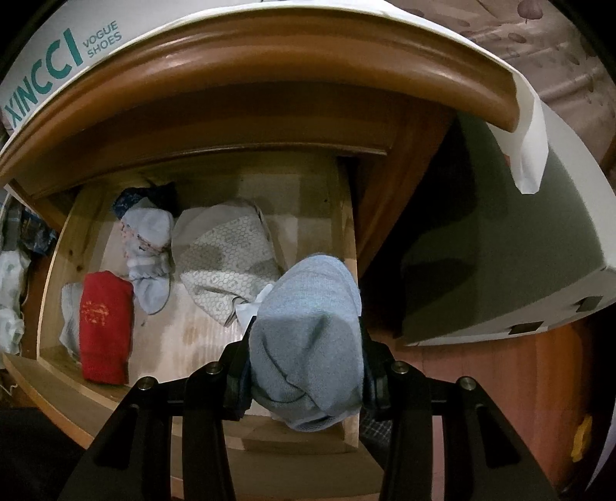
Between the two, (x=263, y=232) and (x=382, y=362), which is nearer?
(x=382, y=362)

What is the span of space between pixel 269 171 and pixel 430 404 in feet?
0.968

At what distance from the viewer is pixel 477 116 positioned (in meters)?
0.062

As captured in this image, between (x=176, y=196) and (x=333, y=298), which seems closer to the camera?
(x=333, y=298)

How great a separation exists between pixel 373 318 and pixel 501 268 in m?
0.344

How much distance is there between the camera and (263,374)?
84 millimetres

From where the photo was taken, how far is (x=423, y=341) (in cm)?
30.9

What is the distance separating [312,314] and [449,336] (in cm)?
25.5

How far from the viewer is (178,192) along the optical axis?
0.924ft

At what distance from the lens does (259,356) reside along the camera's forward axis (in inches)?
3.45

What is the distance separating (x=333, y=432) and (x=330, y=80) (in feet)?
0.670

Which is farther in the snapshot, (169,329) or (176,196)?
(176,196)

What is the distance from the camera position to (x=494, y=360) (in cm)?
44.3

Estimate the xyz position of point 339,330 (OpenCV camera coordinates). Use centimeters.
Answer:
(1.2, 2.7, 8.8)

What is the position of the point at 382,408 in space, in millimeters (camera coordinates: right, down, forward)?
(25, 49, 65)

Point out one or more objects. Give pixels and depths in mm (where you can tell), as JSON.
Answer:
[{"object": "wooden cabinet", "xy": [270, 50]}, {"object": "grey-white box", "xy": [520, 251]}, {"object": "open wooden drawer", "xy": [349, 216], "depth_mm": 194}, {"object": "rolled grey-blue underwear", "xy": [312, 332], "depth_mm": 88}]

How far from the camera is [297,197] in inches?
11.15

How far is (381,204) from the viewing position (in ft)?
0.580
